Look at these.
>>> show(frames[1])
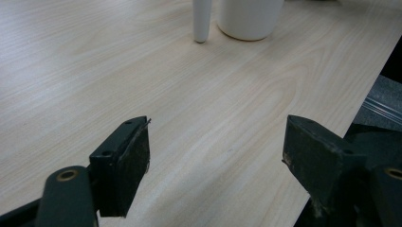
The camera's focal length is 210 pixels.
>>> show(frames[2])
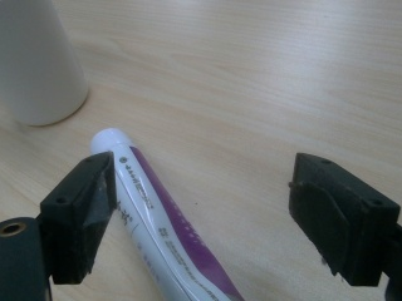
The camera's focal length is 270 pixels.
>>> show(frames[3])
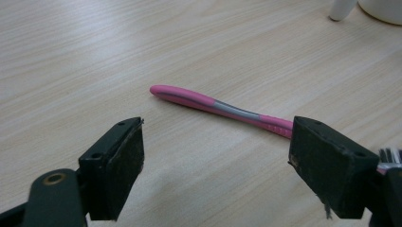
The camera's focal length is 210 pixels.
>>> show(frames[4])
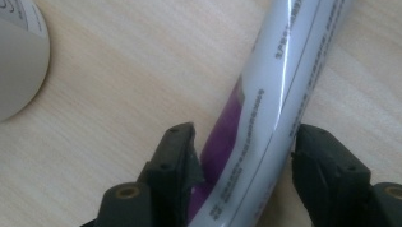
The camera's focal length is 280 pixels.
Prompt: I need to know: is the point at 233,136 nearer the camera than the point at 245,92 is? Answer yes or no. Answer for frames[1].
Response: yes

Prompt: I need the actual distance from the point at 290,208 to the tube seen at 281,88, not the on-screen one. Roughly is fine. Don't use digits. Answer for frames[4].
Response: six centimetres

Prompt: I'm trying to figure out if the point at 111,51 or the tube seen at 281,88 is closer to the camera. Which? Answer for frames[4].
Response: the tube seen at 281,88

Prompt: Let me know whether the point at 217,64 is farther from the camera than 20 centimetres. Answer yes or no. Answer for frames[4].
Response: no

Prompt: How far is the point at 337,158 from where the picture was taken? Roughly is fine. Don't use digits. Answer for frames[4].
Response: seven centimetres

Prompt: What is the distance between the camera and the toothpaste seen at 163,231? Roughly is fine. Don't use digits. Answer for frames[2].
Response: thirteen centimetres

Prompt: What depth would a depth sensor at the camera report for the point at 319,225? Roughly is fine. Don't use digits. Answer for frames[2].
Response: nine centimetres

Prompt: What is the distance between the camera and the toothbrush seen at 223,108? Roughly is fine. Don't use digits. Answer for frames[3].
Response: fourteen centimetres

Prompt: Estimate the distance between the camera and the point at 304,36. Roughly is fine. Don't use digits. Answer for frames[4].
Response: ten centimetres

